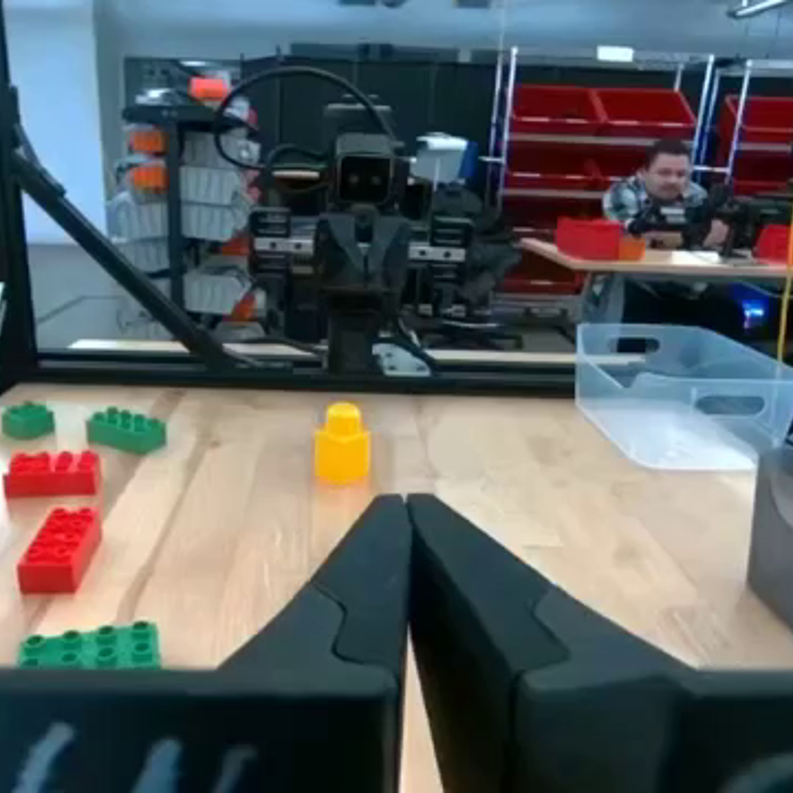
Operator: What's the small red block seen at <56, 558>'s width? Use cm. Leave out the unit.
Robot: 3.4
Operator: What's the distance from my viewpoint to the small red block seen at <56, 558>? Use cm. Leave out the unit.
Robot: 40.4
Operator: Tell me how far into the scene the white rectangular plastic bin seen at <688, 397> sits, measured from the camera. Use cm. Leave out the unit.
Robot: 57.6
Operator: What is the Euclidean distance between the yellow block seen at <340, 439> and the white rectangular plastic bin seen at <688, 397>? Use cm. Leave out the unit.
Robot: 28.7
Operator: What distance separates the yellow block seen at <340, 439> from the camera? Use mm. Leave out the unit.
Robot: 544
